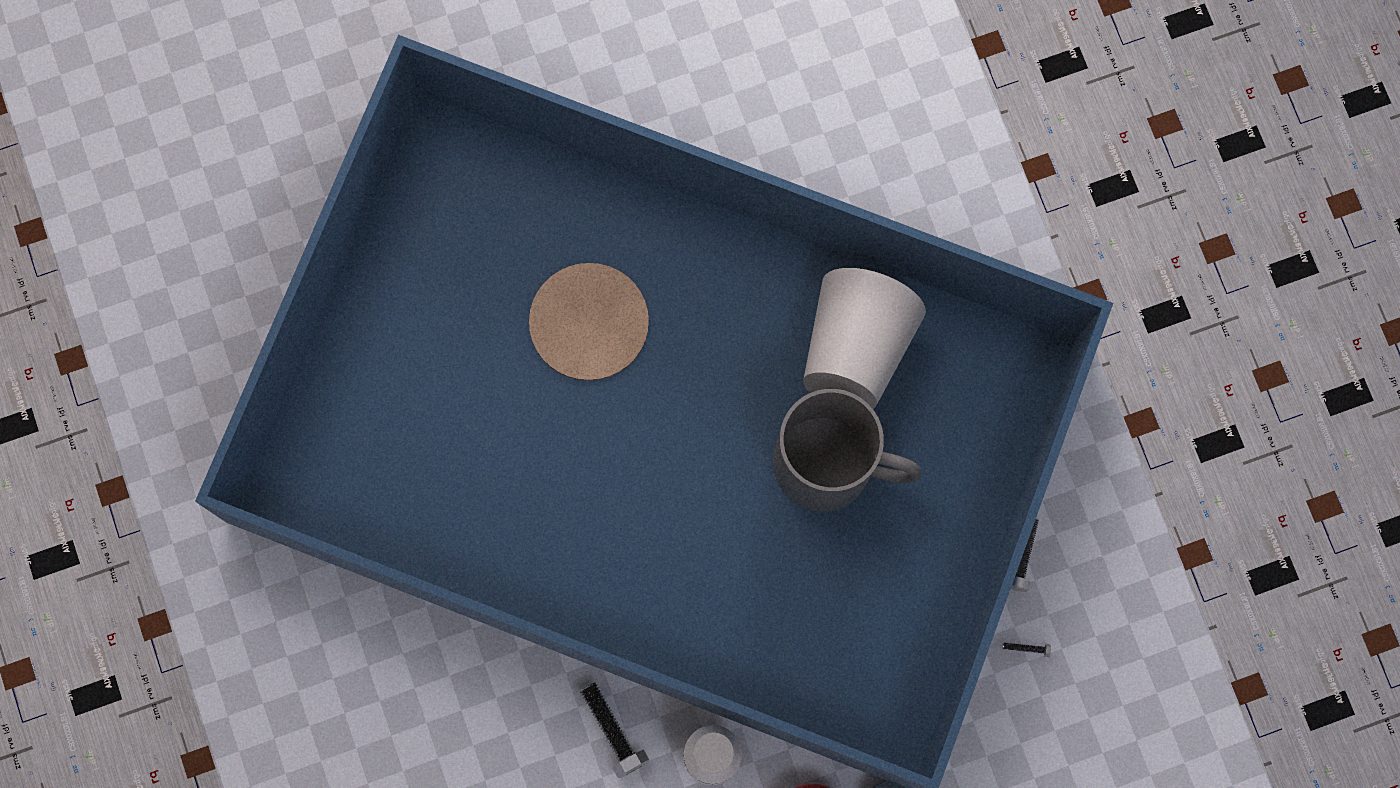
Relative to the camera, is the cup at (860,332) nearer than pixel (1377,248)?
Yes.

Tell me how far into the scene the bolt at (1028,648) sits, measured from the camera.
~5.8 feet.

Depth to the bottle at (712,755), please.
~5.5 feet.

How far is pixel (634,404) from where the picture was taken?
~6.0 feet.

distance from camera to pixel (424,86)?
~6.0 feet.

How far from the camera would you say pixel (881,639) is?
~5.9 feet.

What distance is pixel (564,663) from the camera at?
~5.8 feet.

